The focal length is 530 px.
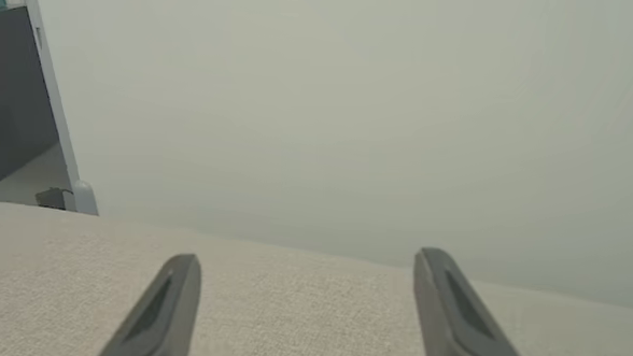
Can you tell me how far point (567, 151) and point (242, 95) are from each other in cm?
42.0

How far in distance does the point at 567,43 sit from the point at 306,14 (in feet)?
0.99

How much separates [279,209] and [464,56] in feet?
1.13

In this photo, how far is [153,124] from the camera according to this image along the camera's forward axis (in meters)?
0.81

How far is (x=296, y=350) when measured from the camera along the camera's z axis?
34.3 centimetres

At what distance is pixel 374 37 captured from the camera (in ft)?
2.11

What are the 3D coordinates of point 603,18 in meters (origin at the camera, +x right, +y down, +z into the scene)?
(0.300, -0.167, 0.560)

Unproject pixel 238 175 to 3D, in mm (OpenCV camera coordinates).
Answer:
(-118, -3, 797)

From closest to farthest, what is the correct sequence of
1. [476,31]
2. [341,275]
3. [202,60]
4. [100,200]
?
[341,275], [476,31], [202,60], [100,200]

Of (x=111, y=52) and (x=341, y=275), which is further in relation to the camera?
(x=111, y=52)

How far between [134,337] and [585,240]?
68.3 cm

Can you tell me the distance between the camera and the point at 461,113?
64.8cm

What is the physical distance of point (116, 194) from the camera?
90.4 centimetres

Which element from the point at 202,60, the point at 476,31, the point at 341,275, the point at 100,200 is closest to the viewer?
the point at 341,275

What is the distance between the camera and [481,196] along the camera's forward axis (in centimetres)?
68.1

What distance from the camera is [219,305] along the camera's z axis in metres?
0.39

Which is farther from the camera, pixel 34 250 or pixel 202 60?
pixel 202 60

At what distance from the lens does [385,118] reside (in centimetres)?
68.2

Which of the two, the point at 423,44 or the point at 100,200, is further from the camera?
the point at 100,200

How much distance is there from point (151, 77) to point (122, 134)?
0.12 m

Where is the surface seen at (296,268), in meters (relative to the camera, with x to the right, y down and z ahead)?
(-0.017, 0.076, 0.449)

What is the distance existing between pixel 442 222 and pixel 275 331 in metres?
0.41

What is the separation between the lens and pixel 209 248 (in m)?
0.47
